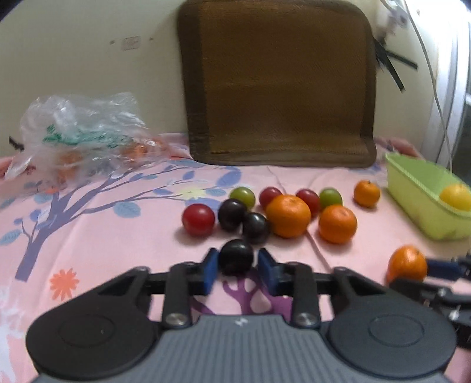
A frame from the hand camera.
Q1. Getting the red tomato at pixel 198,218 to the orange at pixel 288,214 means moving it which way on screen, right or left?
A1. right

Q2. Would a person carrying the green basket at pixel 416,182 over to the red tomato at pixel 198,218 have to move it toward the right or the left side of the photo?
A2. left

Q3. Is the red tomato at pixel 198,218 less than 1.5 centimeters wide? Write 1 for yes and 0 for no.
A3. 0

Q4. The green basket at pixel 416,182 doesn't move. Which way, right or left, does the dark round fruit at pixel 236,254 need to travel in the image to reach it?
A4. right

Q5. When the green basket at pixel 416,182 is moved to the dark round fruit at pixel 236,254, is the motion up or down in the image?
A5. down

